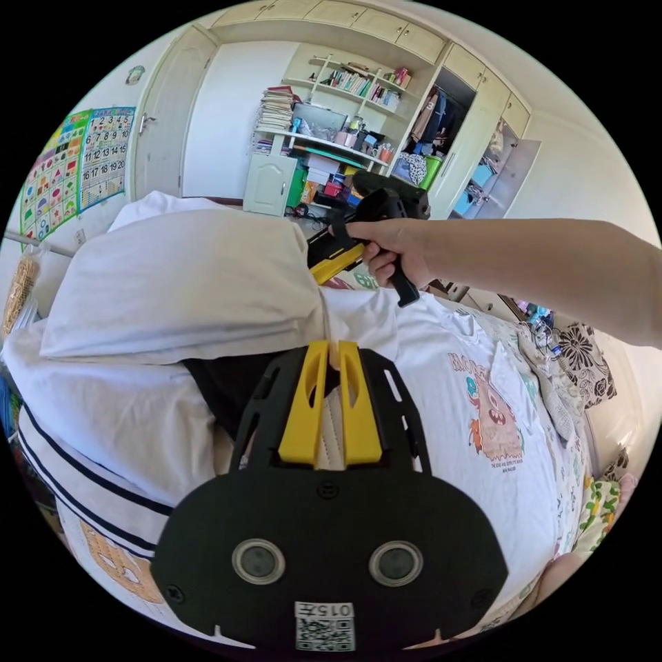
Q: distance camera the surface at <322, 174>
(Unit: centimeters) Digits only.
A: 172.8
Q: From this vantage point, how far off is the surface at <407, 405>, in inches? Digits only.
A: 3.1
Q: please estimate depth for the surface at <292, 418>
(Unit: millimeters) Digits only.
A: 73
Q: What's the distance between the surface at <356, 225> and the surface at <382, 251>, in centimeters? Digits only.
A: 4.3
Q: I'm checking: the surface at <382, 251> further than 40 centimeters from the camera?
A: no
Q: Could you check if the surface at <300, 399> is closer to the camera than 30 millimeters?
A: no
